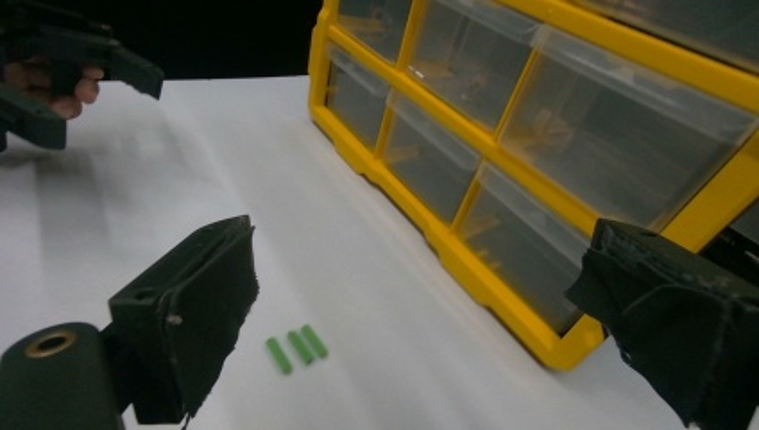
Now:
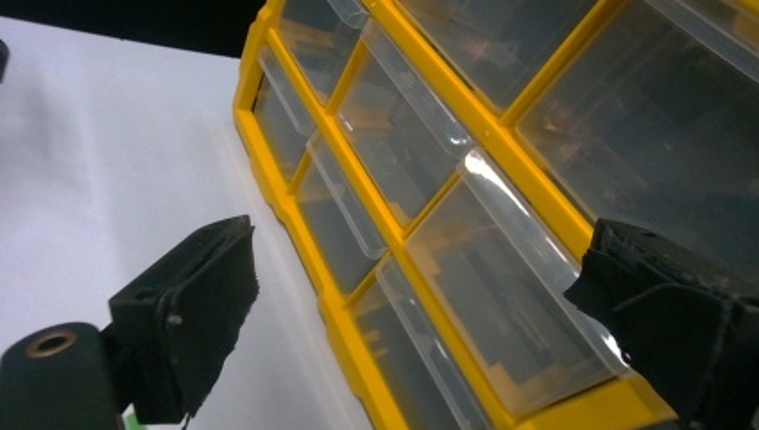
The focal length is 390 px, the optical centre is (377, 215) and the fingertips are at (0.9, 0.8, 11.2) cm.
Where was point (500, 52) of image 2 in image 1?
out of view
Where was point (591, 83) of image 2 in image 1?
out of view
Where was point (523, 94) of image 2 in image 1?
out of view
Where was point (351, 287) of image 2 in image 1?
[454, 211]
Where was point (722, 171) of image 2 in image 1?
out of view
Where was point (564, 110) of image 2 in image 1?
out of view
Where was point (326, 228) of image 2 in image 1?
[418, 172]
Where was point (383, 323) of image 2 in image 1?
[489, 242]
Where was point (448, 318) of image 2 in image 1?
[555, 188]
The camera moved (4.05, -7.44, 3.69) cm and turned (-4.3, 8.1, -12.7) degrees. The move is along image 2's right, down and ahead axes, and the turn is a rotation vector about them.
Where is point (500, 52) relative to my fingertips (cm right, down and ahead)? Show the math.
Match in image 1: out of view, so can't triangulate
Depth: about 19.7 cm
Right of the camera = (x - centre x) * depth / focal length = (500 - 377) * 19.7 / 390 = 6.2 cm
Down from the camera = (y - centre y) * depth / focal length = (52 - 215) * 19.7 / 390 = -8.2 cm
Offset = (right, down, depth) - fingertips = (6.2, -8.2, 19.7) - (0.9, 0.8, 11.2) = (5.3, -9.0, 8.5) cm
Is that point where the fingertips would close? no
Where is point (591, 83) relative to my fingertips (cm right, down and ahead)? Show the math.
Match in image 1: out of view, so can't triangulate
Depth: about 16.7 cm
Right of the camera = (x - centre x) * depth / focal length = (591 - 377) * 16.7 / 390 = 9.2 cm
Down from the camera = (y - centre y) * depth / focal length = (83 - 215) * 16.7 / 390 = -5.7 cm
Offset = (right, down, depth) - fingertips = (9.2, -5.7, 16.7) - (0.9, 0.8, 11.2) = (8.3, -6.5, 5.5) cm
Is that point where the fingertips would close? no
